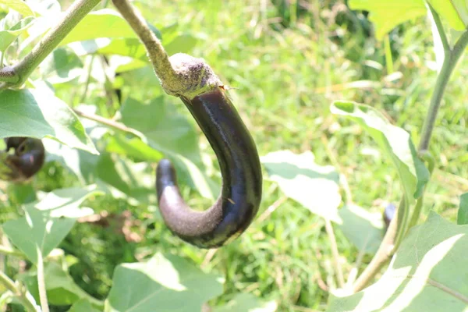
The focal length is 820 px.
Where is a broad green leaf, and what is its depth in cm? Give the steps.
Pixel: (170, 139)
Edge pixels: (130, 97), (216, 193)
Apparent size = sqrt((216 - 130)^2 + (193 - 97)^2) = 129 px
True size: about 15.7 cm
Distance from the camera = focal length * true size / apparent size = 820 * 15.7 / 129 = 99.8 cm
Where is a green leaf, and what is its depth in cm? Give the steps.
Pixel: (389, 145)
Edge pixels: (340, 101), (424, 184)
Apparent size = sqrt((424 - 340)^2 + (184 - 101)^2) = 118 px
True size: about 10.6 cm
Distance from the camera = focal length * true size / apparent size = 820 * 10.6 / 118 = 73.7 cm
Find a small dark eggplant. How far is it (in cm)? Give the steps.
Pixel: (231, 171)
Edge pixels: (204, 247), (225, 90)
Apparent size = sqrt((225 - 204)^2 + (247 - 90)^2) = 158 px
True size: about 14.5 cm
Distance from the camera = focal length * true size / apparent size = 820 * 14.5 / 158 = 75.3 cm
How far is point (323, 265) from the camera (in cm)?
109.0
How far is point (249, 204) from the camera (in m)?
0.76
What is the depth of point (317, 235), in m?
1.11
